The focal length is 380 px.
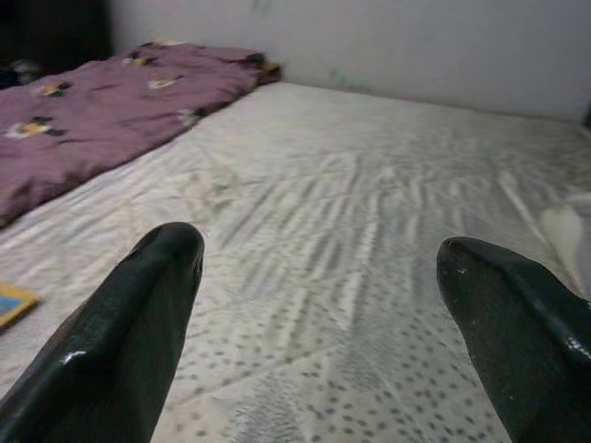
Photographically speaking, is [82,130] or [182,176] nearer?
[182,176]

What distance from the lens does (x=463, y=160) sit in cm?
92.1

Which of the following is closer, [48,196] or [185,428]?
[185,428]

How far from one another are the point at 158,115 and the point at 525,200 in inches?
34.84

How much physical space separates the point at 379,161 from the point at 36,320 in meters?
0.714

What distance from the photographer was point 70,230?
0.586 meters

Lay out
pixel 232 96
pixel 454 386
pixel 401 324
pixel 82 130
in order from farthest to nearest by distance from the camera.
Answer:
pixel 232 96, pixel 82 130, pixel 401 324, pixel 454 386

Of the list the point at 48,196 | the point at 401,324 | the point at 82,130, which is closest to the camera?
the point at 401,324

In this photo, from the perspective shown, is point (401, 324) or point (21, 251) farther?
point (21, 251)

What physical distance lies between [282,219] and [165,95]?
2.329 ft

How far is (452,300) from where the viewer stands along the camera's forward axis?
0.095 metres

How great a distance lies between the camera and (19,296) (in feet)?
1.492

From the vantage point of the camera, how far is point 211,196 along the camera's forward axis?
0.700 m

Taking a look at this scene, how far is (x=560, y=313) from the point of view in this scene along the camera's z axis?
0.062 metres

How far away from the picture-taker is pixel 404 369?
1.328ft

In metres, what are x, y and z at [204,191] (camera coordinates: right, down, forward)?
(-0.174, -0.052, 0.712)

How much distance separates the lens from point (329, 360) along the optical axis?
40.9 cm

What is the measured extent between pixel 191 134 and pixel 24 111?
44.4 centimetres

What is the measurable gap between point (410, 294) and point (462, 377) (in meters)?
0.127

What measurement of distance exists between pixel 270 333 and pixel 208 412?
110 mm

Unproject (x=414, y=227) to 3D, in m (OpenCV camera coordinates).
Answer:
(0.206, 0.015, 0.651)

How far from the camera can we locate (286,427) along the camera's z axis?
344 millimetres

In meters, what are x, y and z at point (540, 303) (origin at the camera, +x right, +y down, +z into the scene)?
(0.043, 0.015, 0.065)
